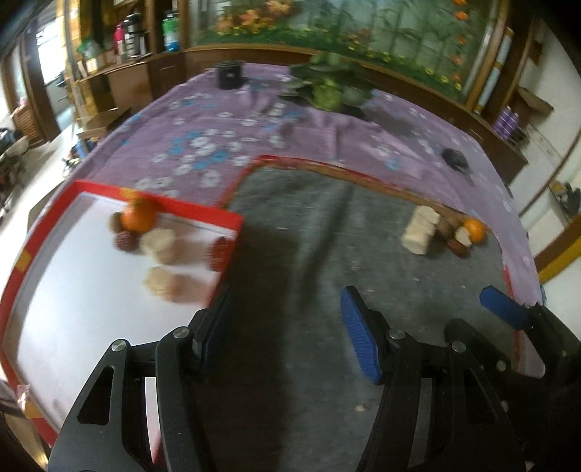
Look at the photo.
how far away is the spot at pixel [186, 321] from the camera in this shot
Roughly is fine.
Answer:
Approximately 14 cm.
How much is the distance from the spot at pixel [293, 202] to the spot at pixel [223, 374]? Roughly is fine.
Answer:
Approximately 17 cm.
Please report the distance between the lens and the spot at pixel [385, 142]. Roughly is fine.
Answer:
Approximately 32 cm.
How far away from the viewer does the spot at pixel [330, 171] sit? Roughly is fine.
Answer:
Approximately 24 cm.
Is the spot at pixel [293, 202] in excess of 30 cm from the lens?
Answer:
No.
